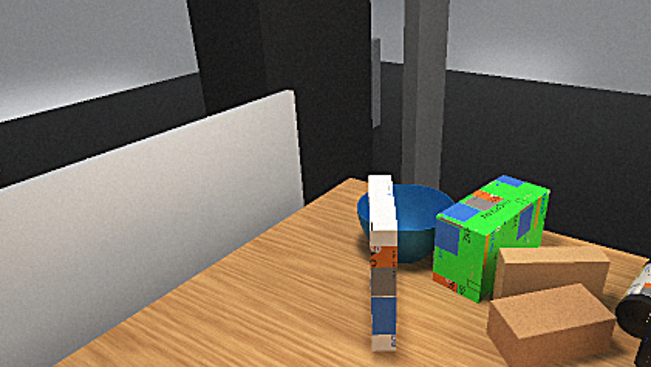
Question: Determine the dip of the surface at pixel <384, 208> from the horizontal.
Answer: 0°

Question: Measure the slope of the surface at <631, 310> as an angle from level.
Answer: 90°

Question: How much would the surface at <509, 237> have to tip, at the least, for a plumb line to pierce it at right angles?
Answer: 90°

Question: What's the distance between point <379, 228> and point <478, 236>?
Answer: 170 mm

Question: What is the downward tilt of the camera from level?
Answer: 26°

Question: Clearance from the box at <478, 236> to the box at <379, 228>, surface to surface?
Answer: 62 mm

